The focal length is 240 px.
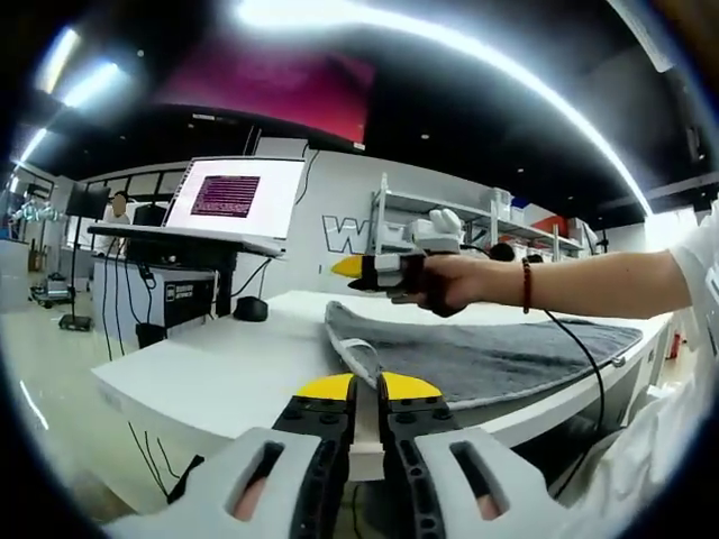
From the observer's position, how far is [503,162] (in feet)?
8.905

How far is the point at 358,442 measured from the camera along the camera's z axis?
0.099 meters

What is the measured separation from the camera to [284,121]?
1.497 feet

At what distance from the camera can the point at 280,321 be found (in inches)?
14.95

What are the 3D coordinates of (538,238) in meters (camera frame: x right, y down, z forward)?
(2.817, -0.484, 3.056)

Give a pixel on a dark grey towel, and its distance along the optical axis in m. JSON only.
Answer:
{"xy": [506, 354], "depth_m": 0.251}

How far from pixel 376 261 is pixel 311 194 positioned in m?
2.836

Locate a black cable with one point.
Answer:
(601,387)

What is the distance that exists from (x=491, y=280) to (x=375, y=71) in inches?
29.09

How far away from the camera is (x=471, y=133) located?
233.9cm

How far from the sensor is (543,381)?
15.2 centimetres

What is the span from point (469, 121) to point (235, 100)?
2661 mm

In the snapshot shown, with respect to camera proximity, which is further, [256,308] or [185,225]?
[185,225]

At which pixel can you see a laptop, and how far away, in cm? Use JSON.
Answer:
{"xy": [230, 197], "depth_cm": 47.4}

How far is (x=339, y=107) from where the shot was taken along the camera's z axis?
52.0cm

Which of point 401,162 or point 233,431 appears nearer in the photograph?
point 233,431

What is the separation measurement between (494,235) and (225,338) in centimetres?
302.8

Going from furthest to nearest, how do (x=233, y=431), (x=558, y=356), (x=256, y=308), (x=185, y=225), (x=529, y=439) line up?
(x=185, y=225), (x=256, y=308), (x=558, y=356), (x=529, y=439), (x=233, y=431)

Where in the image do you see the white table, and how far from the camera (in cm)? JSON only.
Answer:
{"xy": [225, 371], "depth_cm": 15.3}

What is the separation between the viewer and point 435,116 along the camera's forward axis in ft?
7.187

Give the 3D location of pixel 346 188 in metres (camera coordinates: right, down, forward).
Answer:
(-0.229, -1.066, 3.022)
